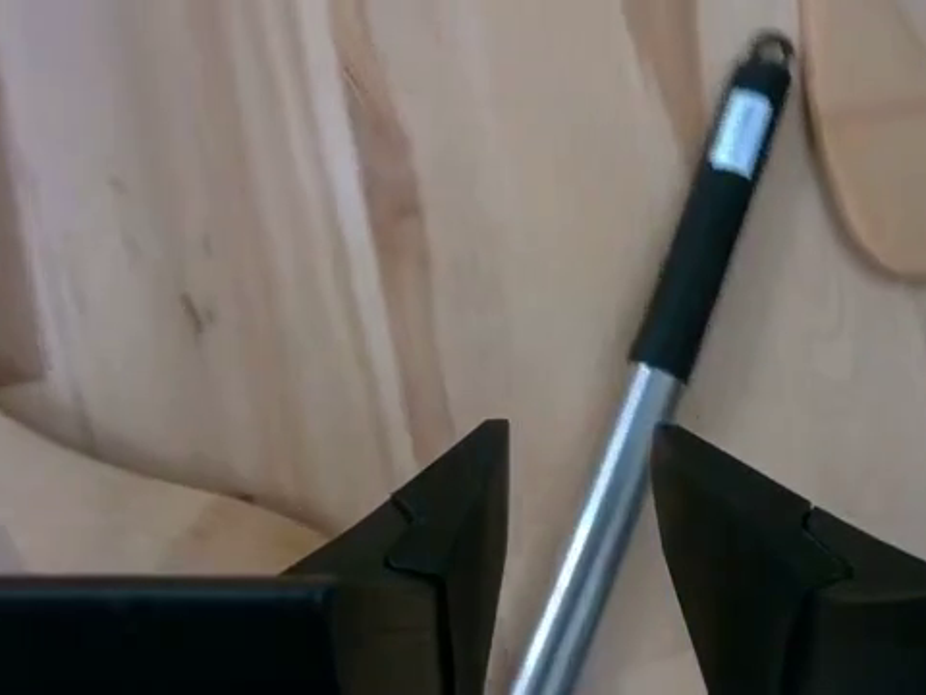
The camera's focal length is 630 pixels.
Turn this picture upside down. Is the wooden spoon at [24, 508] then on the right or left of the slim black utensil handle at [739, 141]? right
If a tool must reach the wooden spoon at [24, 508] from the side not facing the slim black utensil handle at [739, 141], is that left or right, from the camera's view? left
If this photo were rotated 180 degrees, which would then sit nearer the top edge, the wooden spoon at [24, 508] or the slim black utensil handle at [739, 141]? the wooden spoon
